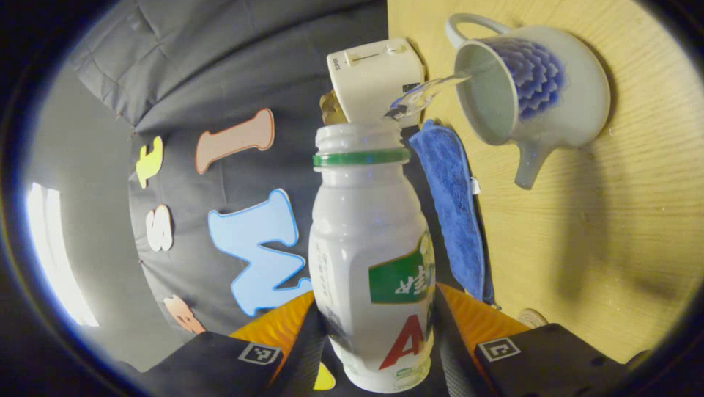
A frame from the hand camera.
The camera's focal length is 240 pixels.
Operator: How far is the open teapot located at 533,95 to point 249,221?
Robot: 27.5 inches
Operator: What's the straight distance from point 561,139 over to point 338,143?
Robot: 4.4 inches
Operator: Say how far point 371,183 is from point 368,133.
Robot: 0.8 inches
